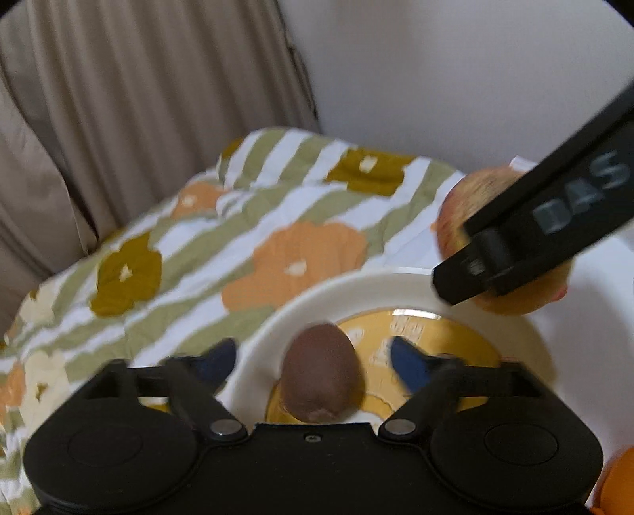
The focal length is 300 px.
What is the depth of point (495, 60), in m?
0.49
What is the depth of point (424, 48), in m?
0.62
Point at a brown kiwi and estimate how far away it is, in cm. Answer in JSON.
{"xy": [322, 378], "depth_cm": 15.3}
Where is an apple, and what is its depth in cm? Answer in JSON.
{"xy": [480, 186], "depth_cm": 11.2}
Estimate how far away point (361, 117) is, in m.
1.01
